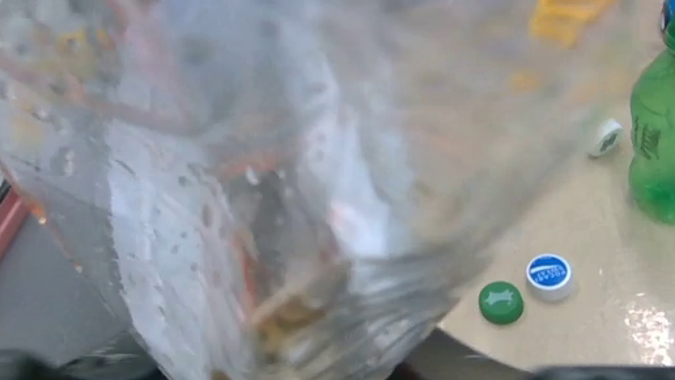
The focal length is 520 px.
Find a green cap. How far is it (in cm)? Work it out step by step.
Position in the image: (500, 300)
Edge pixels: (479, 303), (522, 303)
Size in pixels = 522 − 479 = 43 px
Physical size ≈ 2.9 cm
Distance = focal length × physical size / size in pixels = 520 × 2.9 / 43 = 35.1 cm
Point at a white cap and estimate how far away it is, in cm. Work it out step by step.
Position in the image: (550, 281)
Edge pixels: (550, 254), (550, 302)
Size in pixels = 302 − 254 = 48 px
Physical size ≈ 3.3 cm
Distance = focal length × physical size / size in pixels = 520 × 3.3 / 48 = 35.8 cm
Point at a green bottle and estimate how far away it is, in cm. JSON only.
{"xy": [666, 104], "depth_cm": 29.0}
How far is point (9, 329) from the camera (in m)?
0.602
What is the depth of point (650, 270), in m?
0.343
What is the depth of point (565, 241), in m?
0.381
